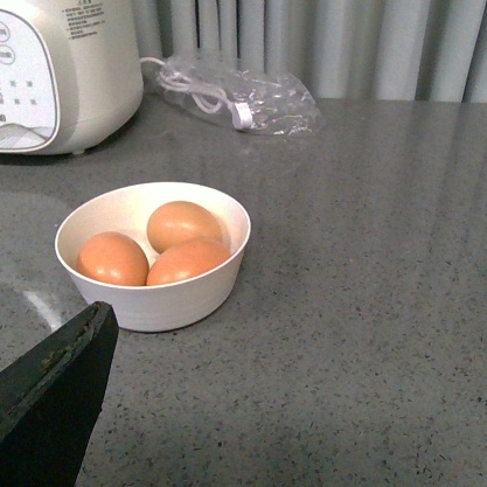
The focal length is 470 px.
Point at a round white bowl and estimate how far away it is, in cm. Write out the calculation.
Location: (162, 306)
Endpoints: (57, 256), (242, 256)
Apparent size = 242 - 57 = 185 px
True size: about 10.6 cm
Distance from the camera = focal length * true size / apparent size = 470 * 10.6 / 185 = 26.9 cm
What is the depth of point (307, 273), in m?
0.329
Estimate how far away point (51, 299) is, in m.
0.300
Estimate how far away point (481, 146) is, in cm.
54.0
